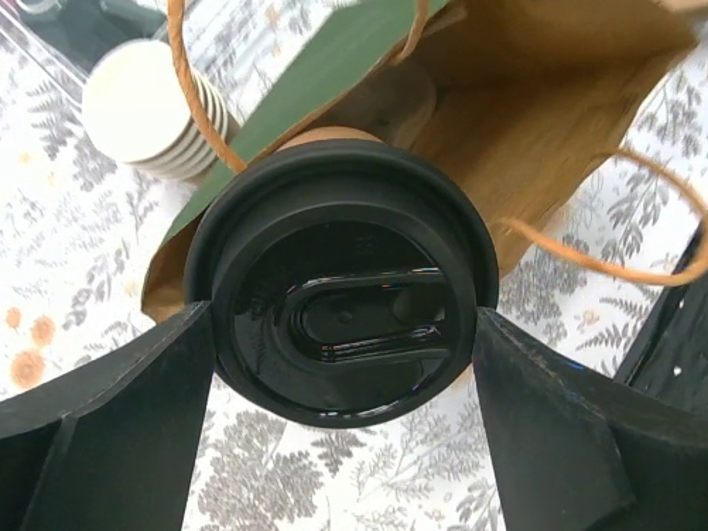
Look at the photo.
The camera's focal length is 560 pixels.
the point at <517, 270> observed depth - 18.1 inches.
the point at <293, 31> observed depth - 20.7 inches.
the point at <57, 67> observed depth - 22.8 inches.
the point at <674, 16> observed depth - 9.3 inches.
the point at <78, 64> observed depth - 19.4 inches.
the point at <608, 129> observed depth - 10.4 inches.
